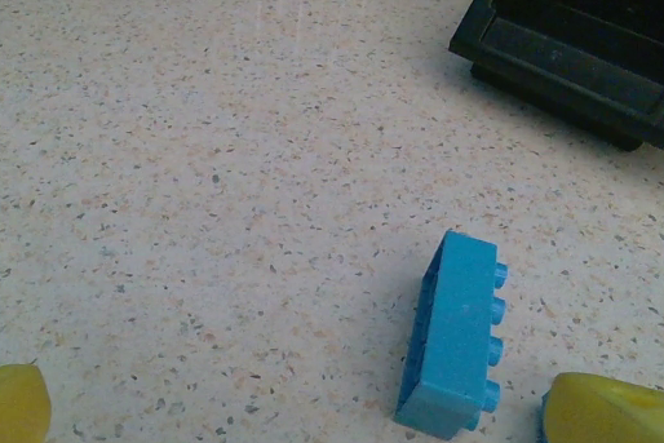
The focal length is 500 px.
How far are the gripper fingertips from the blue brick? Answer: approximately 0.081m
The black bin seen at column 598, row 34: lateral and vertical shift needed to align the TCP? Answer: 0.206m right, 0.027m up
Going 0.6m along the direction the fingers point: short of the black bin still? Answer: no
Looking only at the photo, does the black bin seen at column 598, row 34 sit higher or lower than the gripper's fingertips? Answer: higher
